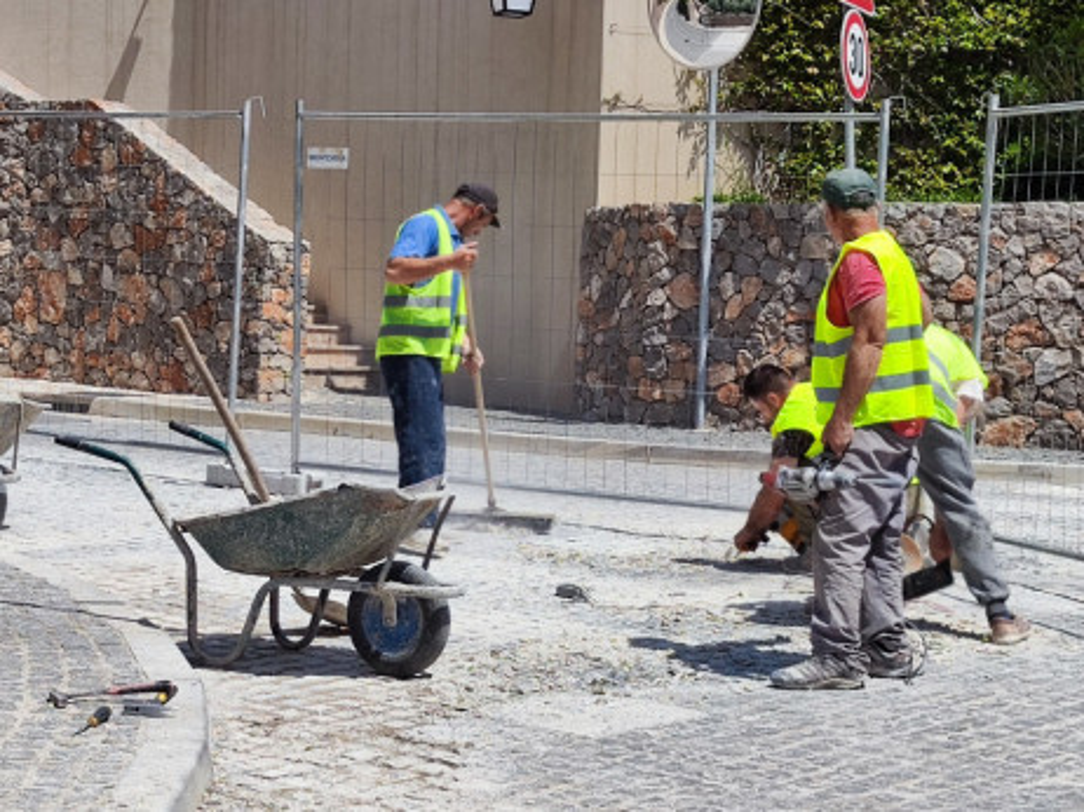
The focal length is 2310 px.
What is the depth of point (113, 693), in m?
6.713
